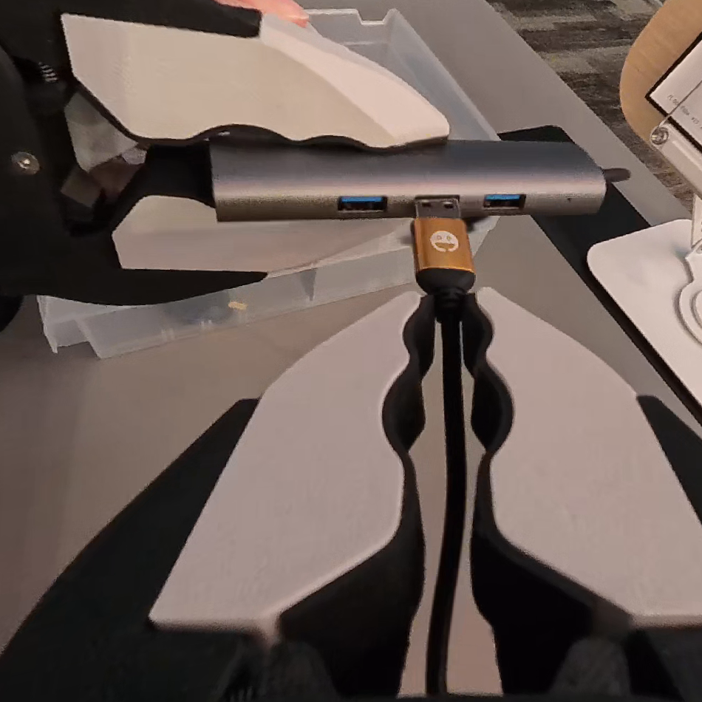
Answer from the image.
The real-world distance between the spot at x=629, y=411 and the spot at x=380, y=225 is approximately 11 centimetres.
The picture puts the spot at x=365, y=347 at a depth of 11 centimetres.
The real-world distance between the spot at x=356, y=260 and the spot at x=118, y=144 is approximately 23 centimetres.
The spot at x=90, y=184 and the spot at x=365, y=347 are 11 centimetres apart.
The estimated depth of the spot at x=699, y=275 from the camera is 49 centimetres.
The depth of the spot at x=629, y=411 is 9 centimetres.
The camera sees the spot at x=380, y=225 at a depth of 18 centimetres.
The spot at x=356, y=260 is at a depth of 40 centimetres.
